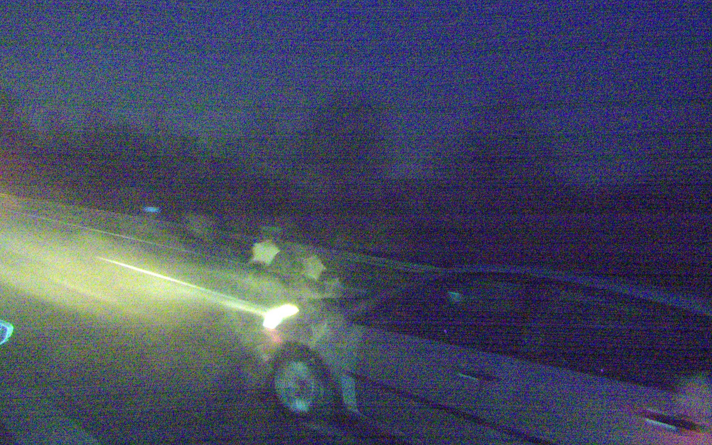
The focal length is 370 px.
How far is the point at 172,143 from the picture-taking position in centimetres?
3233

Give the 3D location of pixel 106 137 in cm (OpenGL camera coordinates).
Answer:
(-2442, 798, -3617)

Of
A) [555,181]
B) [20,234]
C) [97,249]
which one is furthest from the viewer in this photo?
[555,181]

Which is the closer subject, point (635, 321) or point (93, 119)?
point (635, 321)

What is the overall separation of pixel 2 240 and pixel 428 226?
57.6ft

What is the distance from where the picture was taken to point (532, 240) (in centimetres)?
1962

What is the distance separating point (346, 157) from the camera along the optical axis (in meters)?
25.2

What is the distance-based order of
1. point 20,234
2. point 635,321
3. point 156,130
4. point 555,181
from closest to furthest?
1. point 635,321
2. point 20,234
3. point 555,181
4. point 156,130

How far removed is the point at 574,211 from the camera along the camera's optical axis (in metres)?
17.5

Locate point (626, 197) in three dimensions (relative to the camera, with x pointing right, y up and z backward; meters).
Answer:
(12.05, 1.05, -16.30)

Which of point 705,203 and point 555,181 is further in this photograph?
point 555,181

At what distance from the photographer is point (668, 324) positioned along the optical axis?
6.09 feet

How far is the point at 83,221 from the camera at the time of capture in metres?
24.4

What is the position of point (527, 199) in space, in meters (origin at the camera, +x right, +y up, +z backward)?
(8.23, 1.06, -17.58)

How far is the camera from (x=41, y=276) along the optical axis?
6.62 m

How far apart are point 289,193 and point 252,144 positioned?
7197 mm

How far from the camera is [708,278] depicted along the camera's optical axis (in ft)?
42.6

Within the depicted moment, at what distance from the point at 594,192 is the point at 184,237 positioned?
21262 millimetres

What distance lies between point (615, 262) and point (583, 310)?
1657cm

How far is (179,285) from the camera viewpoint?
24.9 feet

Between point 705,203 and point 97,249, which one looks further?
point 705,203

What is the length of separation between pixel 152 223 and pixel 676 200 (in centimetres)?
2707

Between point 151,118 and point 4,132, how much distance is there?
2885 cm
